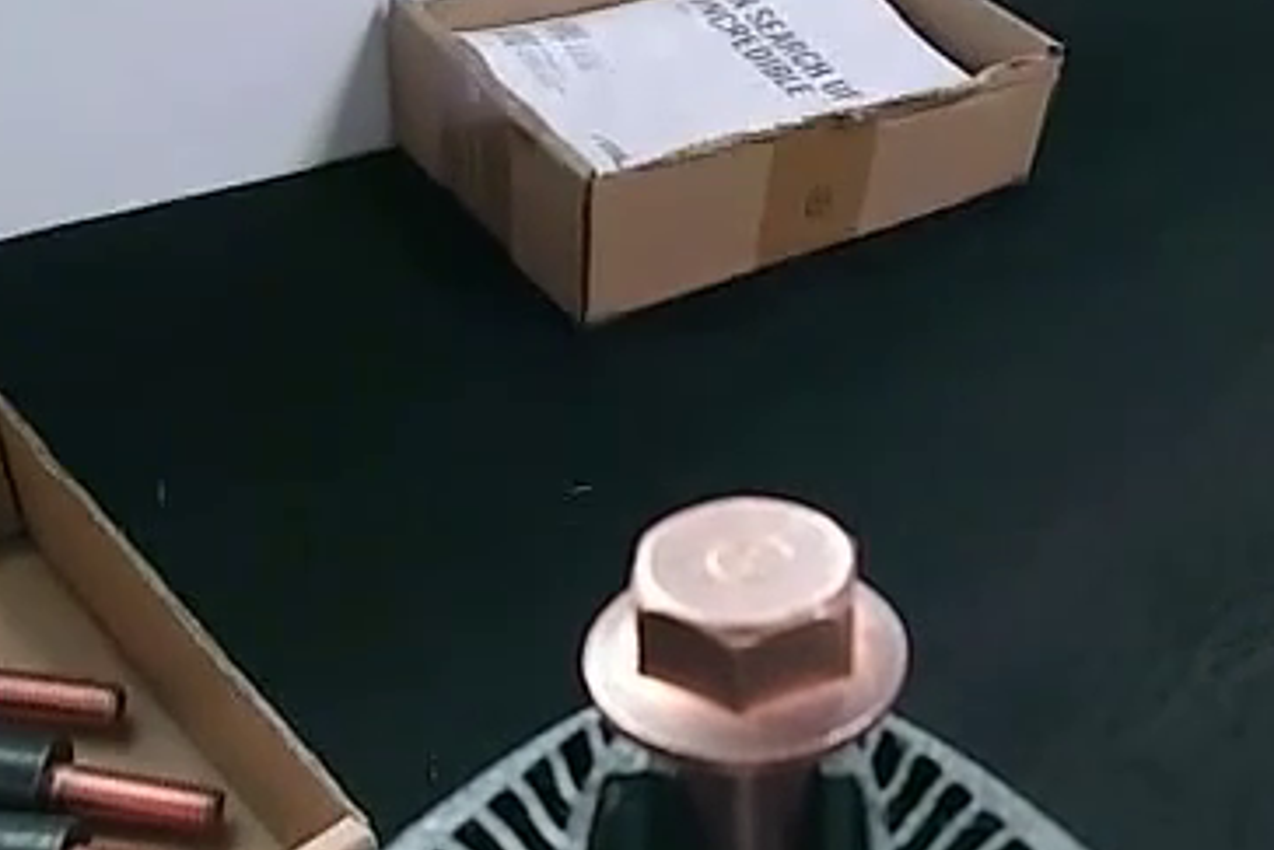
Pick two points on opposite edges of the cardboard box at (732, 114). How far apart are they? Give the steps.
Actual span ≈ 24.1 cm
Endpoints: (429, 171), (1058, 53)
Span in the image = √((1058 - 429)² + (171 - 53)²) = 640 px
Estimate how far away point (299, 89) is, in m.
0.547
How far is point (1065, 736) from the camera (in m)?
0.426
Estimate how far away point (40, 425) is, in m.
0.439
